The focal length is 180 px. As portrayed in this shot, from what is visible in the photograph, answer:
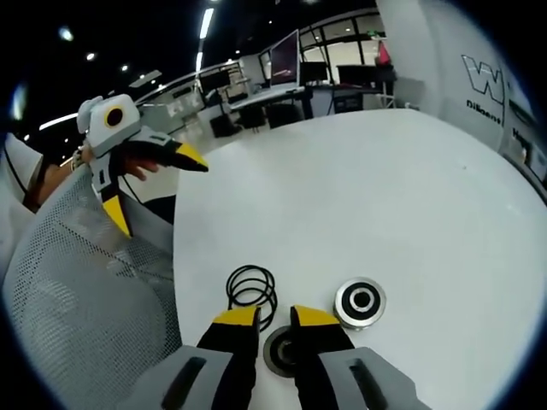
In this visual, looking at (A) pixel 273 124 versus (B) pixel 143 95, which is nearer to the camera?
(A) pixel 273 124

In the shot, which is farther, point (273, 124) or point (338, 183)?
point (273, 124)

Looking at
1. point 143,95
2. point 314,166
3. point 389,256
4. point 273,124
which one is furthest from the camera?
point 143,95

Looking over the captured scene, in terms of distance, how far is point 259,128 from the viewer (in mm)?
2764

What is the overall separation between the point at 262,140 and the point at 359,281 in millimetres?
424

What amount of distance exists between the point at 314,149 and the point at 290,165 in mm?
81

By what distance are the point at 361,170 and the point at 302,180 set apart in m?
0.102

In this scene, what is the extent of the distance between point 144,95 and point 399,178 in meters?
5.722

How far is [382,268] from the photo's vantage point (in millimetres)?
148

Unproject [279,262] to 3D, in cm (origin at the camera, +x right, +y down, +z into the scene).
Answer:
(0.4, 4.6, 17.9)

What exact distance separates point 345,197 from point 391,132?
34.4 centimetres

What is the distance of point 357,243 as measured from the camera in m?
0.175

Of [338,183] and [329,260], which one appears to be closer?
[329,260]

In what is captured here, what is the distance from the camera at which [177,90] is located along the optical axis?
335.1 cm

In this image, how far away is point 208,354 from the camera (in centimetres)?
5.2

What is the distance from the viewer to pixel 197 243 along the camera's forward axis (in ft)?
0.719

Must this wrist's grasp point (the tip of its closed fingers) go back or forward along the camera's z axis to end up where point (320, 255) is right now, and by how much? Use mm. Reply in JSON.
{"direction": "forward", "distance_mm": 49}

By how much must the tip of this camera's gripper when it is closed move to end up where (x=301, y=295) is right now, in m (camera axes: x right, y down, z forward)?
(0.019, 0.008, 0.023)

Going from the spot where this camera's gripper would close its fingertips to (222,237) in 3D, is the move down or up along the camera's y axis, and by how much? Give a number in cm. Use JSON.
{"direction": "up", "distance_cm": 3.7}

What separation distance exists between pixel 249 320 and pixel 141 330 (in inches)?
6.82

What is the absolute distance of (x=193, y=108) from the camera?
372.0 centimetres

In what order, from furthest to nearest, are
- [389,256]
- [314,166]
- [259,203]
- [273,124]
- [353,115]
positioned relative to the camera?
[273,124], [353,115], [314,166], [259,203], [389,256]

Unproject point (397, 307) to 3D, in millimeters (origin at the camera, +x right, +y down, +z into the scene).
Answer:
(106, 79, 116)

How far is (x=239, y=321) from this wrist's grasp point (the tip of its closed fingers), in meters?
0.046

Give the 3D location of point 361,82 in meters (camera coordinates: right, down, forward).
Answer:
(1.300, -2.035, 1.925)

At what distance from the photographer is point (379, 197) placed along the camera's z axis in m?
0.217

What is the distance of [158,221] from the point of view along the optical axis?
251mm
